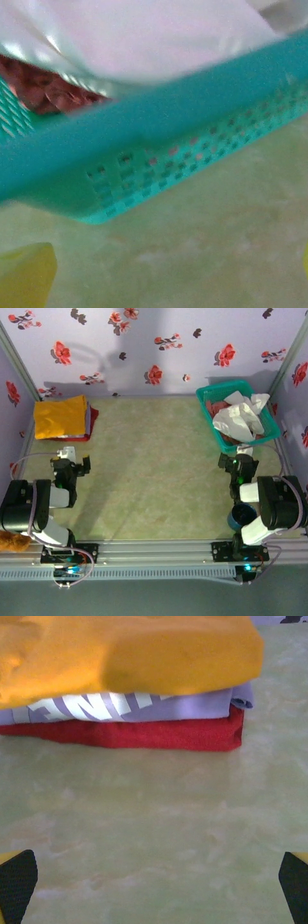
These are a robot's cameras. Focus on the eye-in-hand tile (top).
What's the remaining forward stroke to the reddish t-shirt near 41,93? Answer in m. 0.115 m in the pointing direction.
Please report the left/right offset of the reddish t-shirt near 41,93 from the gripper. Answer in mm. 100 mm left, roughly.
